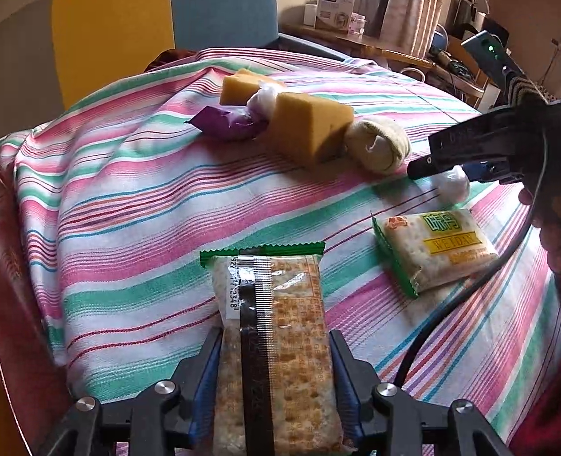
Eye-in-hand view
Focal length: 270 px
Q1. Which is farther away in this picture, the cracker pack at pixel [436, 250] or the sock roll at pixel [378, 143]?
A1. the sock roll

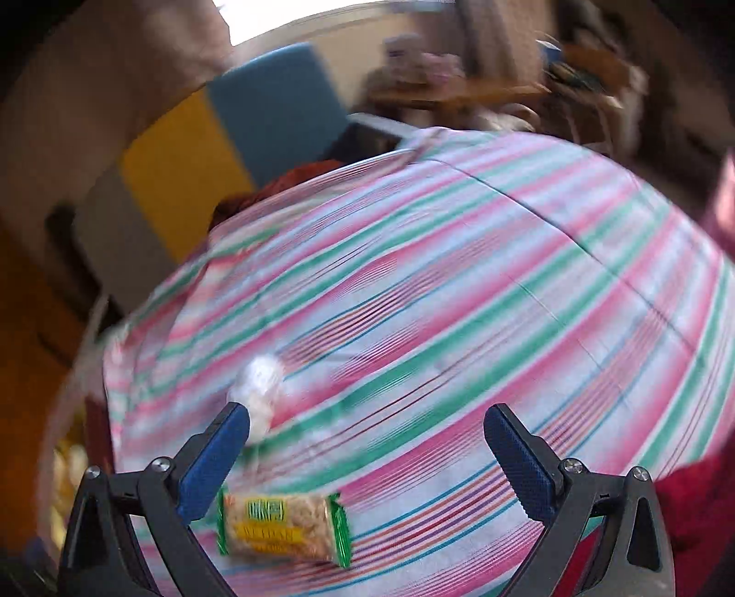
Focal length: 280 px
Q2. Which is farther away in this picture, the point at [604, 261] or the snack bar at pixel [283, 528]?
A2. the point at [604, 261]

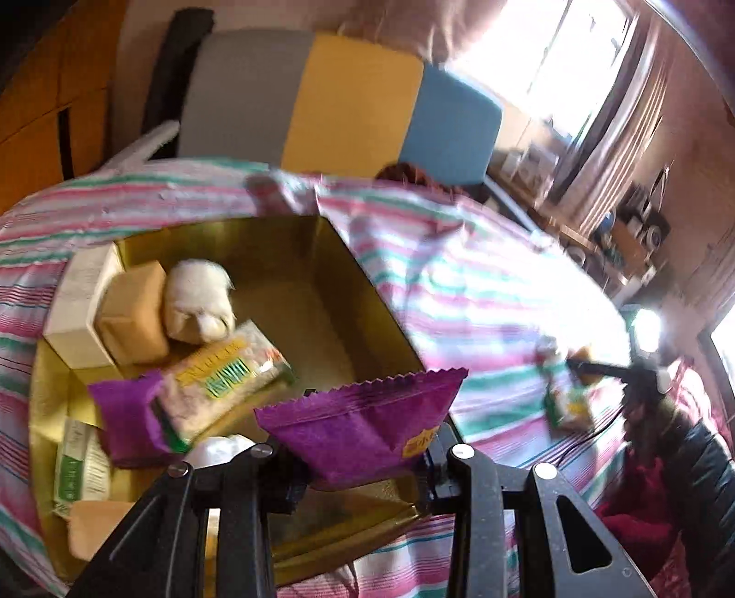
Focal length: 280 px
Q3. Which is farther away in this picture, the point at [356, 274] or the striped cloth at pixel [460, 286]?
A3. the striped cloth at pixel [460, 286]

